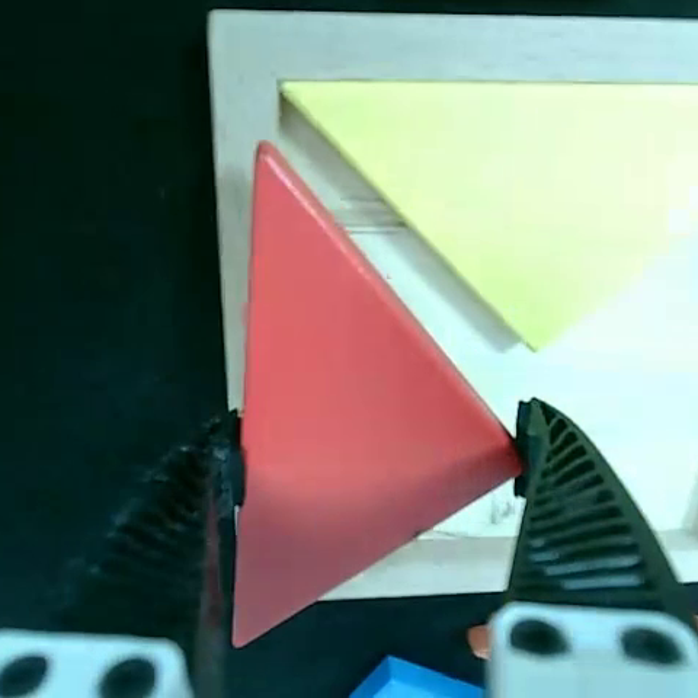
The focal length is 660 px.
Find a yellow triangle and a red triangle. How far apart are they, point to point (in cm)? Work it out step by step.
Yellow triangle: pixel (548, 189), depth ≈ 12.3 cm
Red triangle: pixel (368, 439), depth ≈ 11.8 cm
Offset across the image ≈ 5.7 cm
Depth offset = 12.3 - 11.8 = 0.5 cm
Distance = √(offset across the image² + depth offset²) = √(5.7² + 0.5²) = 5.7 cm
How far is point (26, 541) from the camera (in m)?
0.15
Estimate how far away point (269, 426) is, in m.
0.12
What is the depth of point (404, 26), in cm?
10.9
